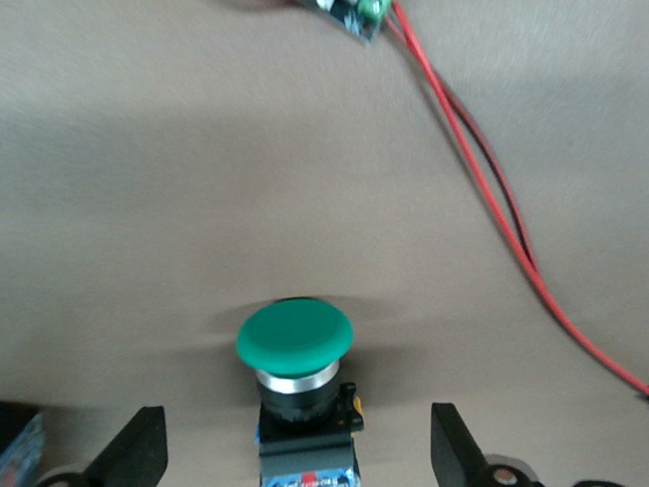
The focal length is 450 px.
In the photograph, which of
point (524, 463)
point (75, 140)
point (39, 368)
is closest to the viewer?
point (75, 140)

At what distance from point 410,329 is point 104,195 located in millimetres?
121

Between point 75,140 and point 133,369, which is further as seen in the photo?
point 133,369

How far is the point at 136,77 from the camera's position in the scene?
0.140m

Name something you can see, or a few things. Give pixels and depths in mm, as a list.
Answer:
- green button (296, 362): 141 mm

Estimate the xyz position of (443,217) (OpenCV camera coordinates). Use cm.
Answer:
(4.3, -0.9, 16.2)

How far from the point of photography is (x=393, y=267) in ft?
0.545

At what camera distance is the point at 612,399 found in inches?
7.59

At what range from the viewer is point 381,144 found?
152 millimetres

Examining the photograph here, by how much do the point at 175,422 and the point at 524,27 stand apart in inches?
7.56

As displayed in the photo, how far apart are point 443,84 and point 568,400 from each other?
144 millimetres

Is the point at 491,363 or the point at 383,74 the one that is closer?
the point at 383,74

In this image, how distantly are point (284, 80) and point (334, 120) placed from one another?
0.066ft

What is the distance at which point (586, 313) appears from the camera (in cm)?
17.9

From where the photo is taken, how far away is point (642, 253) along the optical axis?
0.566 feet

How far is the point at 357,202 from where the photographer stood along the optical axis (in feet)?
0.517

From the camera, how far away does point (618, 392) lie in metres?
0.192

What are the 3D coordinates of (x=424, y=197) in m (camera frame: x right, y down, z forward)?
(0.036, -0.016, 0.159)
